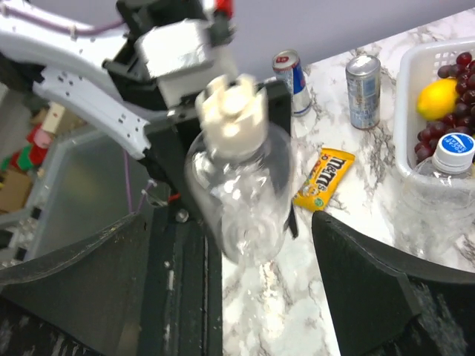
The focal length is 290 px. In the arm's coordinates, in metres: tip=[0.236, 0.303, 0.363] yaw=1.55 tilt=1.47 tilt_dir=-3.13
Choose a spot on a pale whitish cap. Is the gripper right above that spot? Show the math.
Pale whitish cap: pixel (231, 111)
Spot straight below the gripper: (317, 318)
Offset right in the picture ≈ 0.017 m (measured in the arm's xy plane; from this camera angle, the point appears left of the landing spot)
Offset up in the picture ≈ 0.032 m
Picture right, in the arm's axes = (cos(yaw), sin(yaw)) = (cos(1.55), sin(1.55)) = (0.021, 1.000)
Picture up, in the arm's axes = (-sin(yaw), cos(yaw)) = (-1.000, 0.021)
Move = offset right × picture right + offset up × picture up = 0.017 × (0.021, 1.000) + 0.032 × (-1.000, 0.021) = (-0.032, 0.018) m
Goal = tip + move = (0.236, 0.303) + (-0.032, 0.018) = (0.204, 0.321) m
Distance to move = √((-0.032)² + 0.018²) = 0.037 m
Lined up (within 0.02 m)? 0.037 ≥ 0.02, so no
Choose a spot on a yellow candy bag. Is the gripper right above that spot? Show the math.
Yellow candy bag: pixel (314, 196)
Spot straight below the gripper: (317, 318)
Offset right in the picture ≈ 0.027 m
Offset up in the picture ≈ 0.186 m
Picture right, in the arm's axes = (cos(yaw), sin(yaw)) = (cos(1.55), sin(1.55)) = (0.021, 1.000)
Picture up, in the arm's axes = (-sin(yaw), cos(yaw)) = (-1.000, 0.021)
Move = offset right × picture right + offset up × picture up = 0.027 × (0.021, 1.000) + 0.186 × (-1.000, 0.021) = (-0.185, 0.031) m
Goal = tip + move = (0.236, 0.303) + (-0.185, 0.031) = (0.051, 0.334) m
Distance to move = √((-0.185)² + 0.031²) = 0.188 m
Lined up (within 0.02 m)? 0.188 ≥ 0.02, so no
